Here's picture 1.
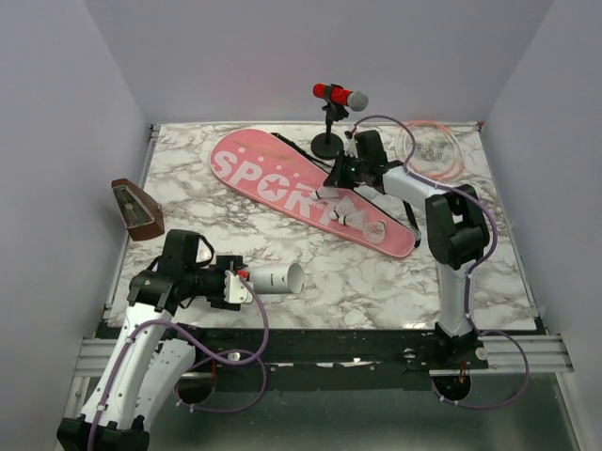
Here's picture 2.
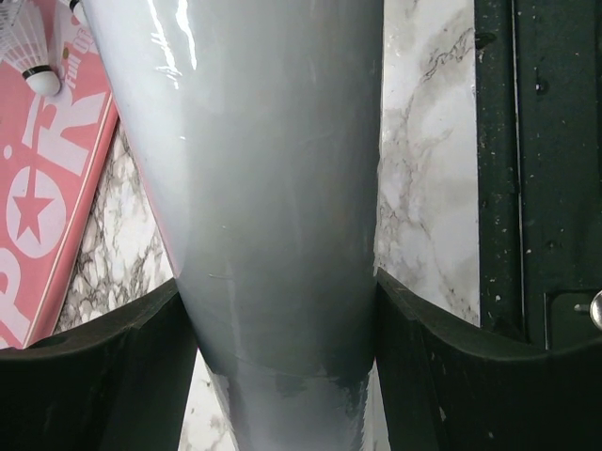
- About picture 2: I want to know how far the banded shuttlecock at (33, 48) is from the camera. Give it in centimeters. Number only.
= 35.2
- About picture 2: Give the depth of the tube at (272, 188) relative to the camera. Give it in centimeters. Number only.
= 7.8
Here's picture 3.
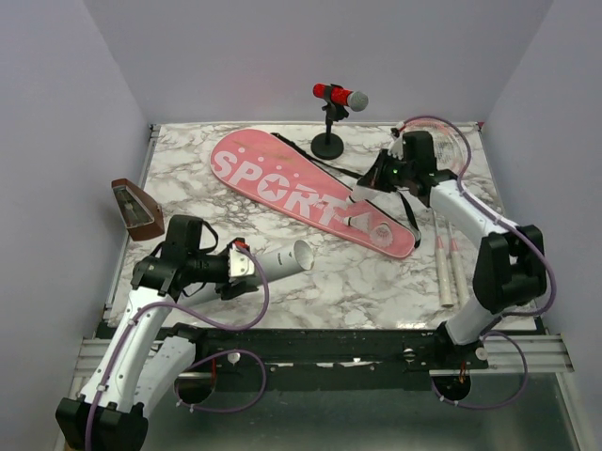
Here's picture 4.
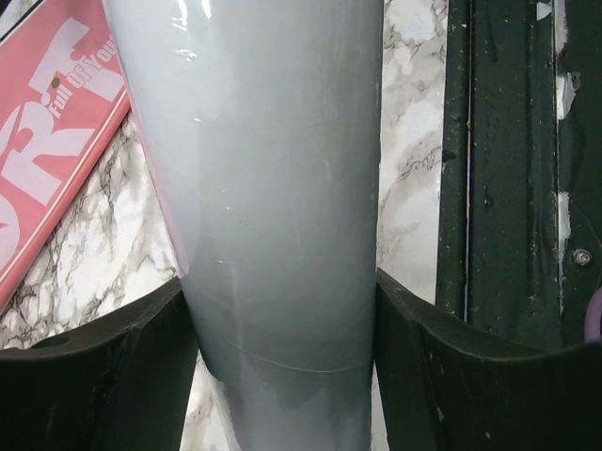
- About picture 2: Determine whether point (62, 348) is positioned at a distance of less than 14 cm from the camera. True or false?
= true
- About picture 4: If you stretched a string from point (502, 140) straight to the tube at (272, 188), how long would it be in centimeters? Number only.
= 27.9
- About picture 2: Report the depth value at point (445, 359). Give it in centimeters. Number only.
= 6.8
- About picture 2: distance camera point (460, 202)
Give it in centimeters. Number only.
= 24.3
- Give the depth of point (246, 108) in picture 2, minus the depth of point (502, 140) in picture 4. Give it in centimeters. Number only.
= -22.3
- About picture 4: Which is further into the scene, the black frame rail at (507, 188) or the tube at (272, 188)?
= black frame rail
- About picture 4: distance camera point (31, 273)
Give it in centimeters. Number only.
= 35.1
